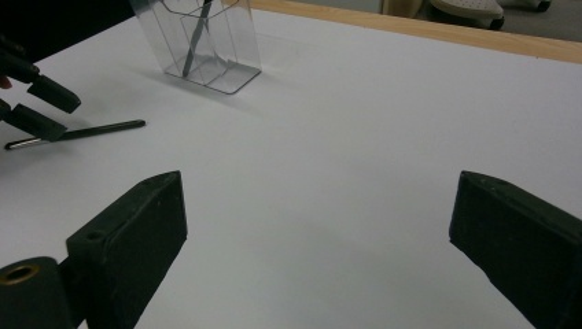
The holder at (207, 41) or point (306, 188): which one is farther away from the camera?
Answer:
the holder at (207, 41)
How far is point (338, 266) from me, looking through this camera in inches?
Answer:
7.5 in
Depth reading at point (317, 198) in inches?
Answer:
9.0 in
